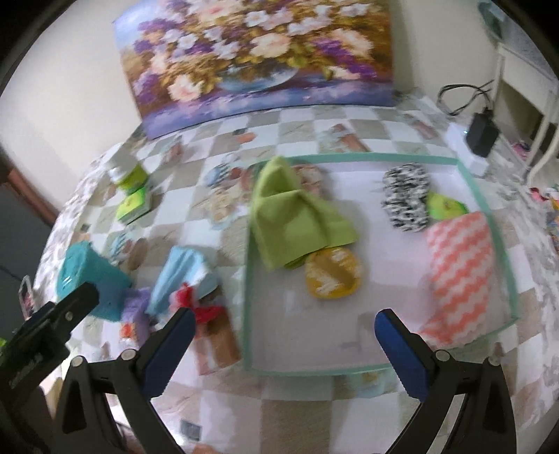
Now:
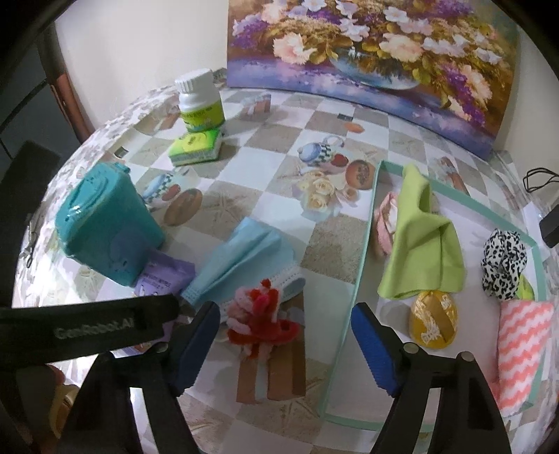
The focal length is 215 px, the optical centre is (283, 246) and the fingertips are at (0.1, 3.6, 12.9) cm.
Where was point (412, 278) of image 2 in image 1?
[294, 247]
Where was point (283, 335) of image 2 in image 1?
[205, 316]
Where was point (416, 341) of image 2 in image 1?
[314, 296]
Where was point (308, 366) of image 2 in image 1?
[237, 336]
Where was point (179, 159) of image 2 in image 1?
[126, 219]
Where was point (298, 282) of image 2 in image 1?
[208, 277]
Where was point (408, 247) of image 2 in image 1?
[277, 225]
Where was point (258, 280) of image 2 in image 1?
[180, 284]
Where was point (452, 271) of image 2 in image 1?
[338, 226]
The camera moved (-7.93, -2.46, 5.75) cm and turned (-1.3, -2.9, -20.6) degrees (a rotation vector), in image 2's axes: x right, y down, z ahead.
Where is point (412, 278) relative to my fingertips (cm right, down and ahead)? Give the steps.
Same point in image 1: (294, 247)
Lens distortion: too large to triangulate
Depth ~ 14.0 cm
Right of the camera ~ 9.8 cm
Down from the camera ~ 2.5 cm
Offset = (right, down, depth) - fingertips = (9.8, 2.5, 14.0) - (0.1, 3.6, 12.9) = (9.7, -1.1, 1.1) cm
Between the fingers? no
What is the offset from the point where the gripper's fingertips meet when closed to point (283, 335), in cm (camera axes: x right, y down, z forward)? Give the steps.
Same point in image 1: (205, 316)
Lens distortion: too large to triangulate
Depth ~ 12.9 cm
Right of the camera ~ 0.0 cm
Down from the camera ~ 5.7 cm
Offset = (right, down, depth) - fingertips = (0.0, 5.7, 12.9) - (0.1, 3.6, 12.9) = (-0.1, 2.1, 0.0) cm
Between the fingers? no
